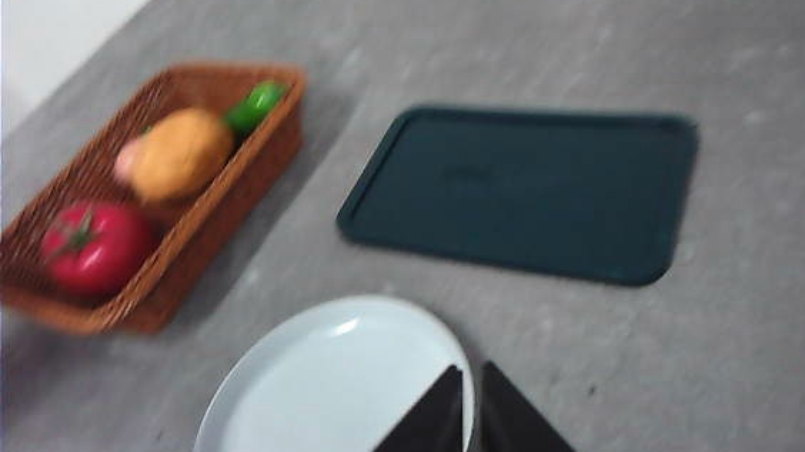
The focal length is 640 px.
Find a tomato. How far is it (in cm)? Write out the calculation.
Position in the image: (93, 248)
Opposite edges: (60, 288), (126, 206)
Apparent size = sqrt((126 - 60)^2 + (288 - 206)^2) = 105 px
Physical size: about 8.0 cm
Distance from the camera = focal length * physical size / apparent size = 640 * 8.0 / 105 = 48.8 cm
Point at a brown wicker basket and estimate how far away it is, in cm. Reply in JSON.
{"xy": [201, 240], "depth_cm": 51.5}
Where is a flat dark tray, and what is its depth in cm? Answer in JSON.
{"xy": [528, 190], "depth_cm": 50.0}
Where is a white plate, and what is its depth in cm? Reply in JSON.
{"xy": [321, 425], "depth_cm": 41.7}
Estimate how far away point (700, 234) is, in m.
0.44
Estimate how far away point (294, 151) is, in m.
0.60
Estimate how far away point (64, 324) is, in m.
0.46
